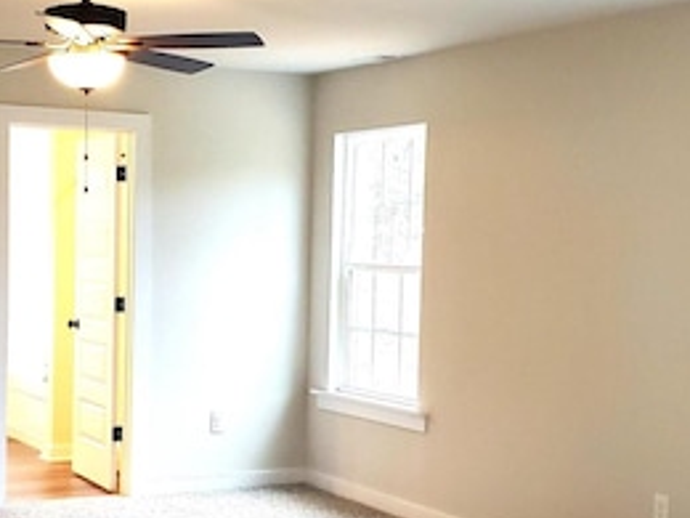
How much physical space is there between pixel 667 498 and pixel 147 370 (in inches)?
112

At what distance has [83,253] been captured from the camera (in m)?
6.75

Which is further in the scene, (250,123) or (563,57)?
(250,123)

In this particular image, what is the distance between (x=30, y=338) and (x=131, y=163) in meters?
2.31

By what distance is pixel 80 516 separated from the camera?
5.69m

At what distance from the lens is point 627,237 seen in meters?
4.81

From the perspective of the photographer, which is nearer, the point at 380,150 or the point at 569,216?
the point at 569,216

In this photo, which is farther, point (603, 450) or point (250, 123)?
point (250, 123)

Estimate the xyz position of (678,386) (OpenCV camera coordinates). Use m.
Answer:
(1.26, 0.49, 4.60)

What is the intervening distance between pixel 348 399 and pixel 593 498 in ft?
5.83

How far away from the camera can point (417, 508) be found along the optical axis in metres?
5.85

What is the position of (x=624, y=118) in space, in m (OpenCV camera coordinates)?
(1.11, -0.56, 4.83)

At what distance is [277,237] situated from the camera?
6.65 metres

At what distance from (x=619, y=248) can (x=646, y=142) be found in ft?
1.42

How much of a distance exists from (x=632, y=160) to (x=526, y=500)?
1.56m

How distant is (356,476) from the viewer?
633 centimetres

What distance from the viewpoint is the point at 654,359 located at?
4.69 meters

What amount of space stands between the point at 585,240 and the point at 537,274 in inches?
12.4

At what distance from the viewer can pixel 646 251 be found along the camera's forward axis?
186 inches

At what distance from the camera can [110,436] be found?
637cm

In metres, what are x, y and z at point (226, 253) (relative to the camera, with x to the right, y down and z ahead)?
(-0.66, -0.03, 6.50)
